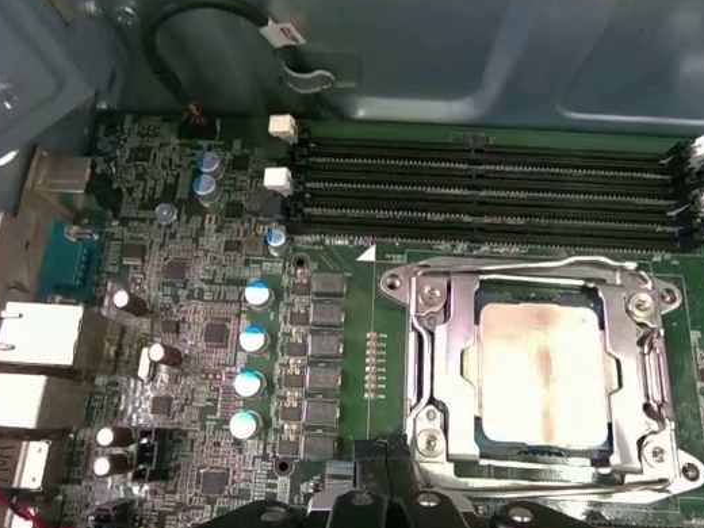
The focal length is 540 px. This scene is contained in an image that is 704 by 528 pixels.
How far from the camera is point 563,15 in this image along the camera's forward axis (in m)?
0.149

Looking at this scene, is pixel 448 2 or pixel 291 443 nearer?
pixel 448 2

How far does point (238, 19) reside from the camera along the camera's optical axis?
0.509 feet

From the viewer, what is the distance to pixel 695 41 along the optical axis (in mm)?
155

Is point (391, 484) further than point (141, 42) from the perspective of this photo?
No

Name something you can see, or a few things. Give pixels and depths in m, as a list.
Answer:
- closed cpu cover [443, 368]: 0.170 m

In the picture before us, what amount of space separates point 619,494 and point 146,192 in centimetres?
18.5

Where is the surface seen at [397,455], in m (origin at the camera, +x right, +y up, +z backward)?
(0.012, -0.051, -0.144)

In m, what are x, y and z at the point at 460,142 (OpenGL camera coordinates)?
(0.040, 0.045, -0.198)

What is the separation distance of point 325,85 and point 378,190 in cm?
4.1

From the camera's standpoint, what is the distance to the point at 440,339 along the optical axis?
17.3 centimetres

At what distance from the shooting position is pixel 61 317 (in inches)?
5.95

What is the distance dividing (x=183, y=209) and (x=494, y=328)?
115 millimetres

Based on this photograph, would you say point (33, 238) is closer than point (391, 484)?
No

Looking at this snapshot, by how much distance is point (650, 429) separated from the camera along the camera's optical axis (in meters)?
0.166

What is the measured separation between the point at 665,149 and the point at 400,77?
0.338 ft

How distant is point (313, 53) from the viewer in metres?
0.172

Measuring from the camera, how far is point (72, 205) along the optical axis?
17.6 centimetres
